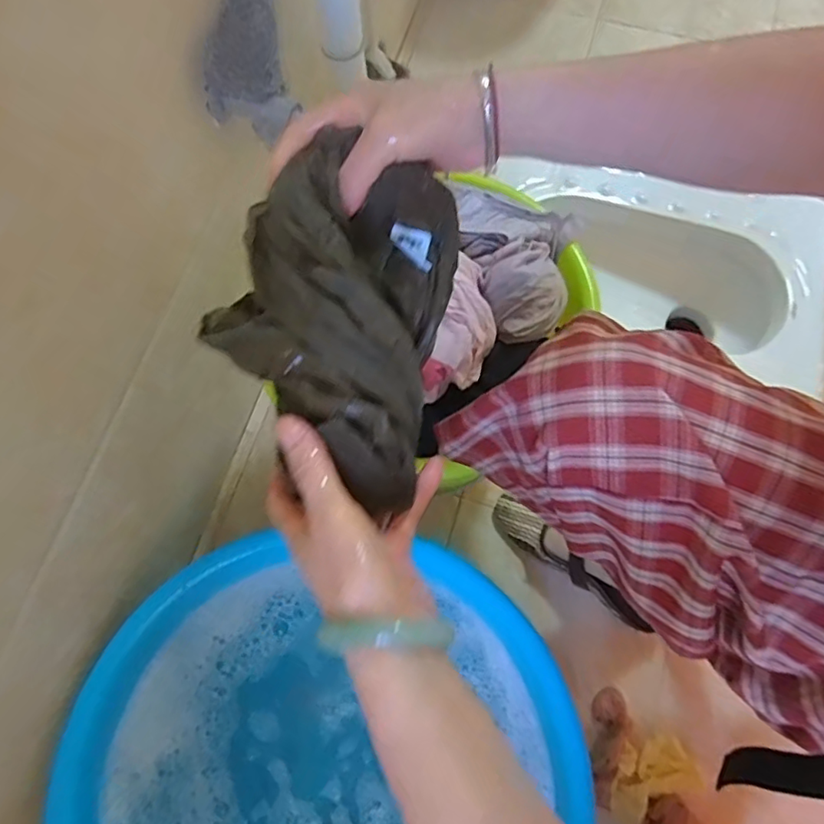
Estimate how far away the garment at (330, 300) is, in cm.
34.4
